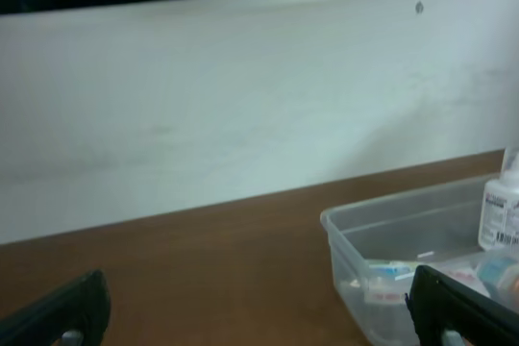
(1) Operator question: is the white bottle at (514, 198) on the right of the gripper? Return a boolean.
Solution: true
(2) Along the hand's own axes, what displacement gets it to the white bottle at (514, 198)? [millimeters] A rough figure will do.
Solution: right by 297mm / down by 114mm / forward by 243mm
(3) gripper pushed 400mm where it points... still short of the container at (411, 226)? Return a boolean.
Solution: false
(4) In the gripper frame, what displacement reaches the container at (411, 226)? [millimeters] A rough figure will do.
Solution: right by 195mm / down by 168mm / forward by 264mm
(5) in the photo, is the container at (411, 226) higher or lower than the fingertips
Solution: higher
